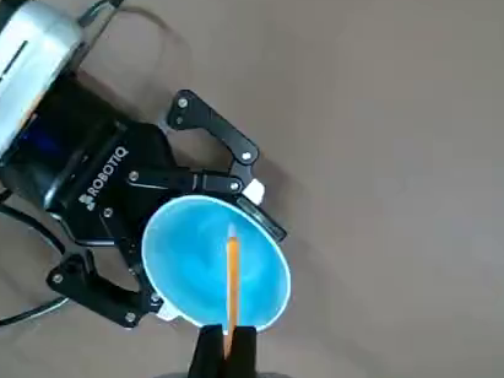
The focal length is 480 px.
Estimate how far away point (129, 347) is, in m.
0.343
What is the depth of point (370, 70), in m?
0.325
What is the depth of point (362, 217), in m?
0.330
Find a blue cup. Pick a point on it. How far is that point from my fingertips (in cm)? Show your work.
Where the fingertips would meet: pixel (231, 346), depth: about 15.6 cm
Blue cup: pixel (187, 233), depth: about 28.1 cm
Ahead = object depth - fingertip depth = 28.1 - 15.6 = 12.5 cm
Right of the fingertips: about -3.3 cm
Down from the fingertips: about -2.3 cm
Distance = sqrt(ahead^2 + right^2 + down^2) = sqrt(12.5^2 + (-3.3)^2 + (-2.3)^2) = 13.1 cm
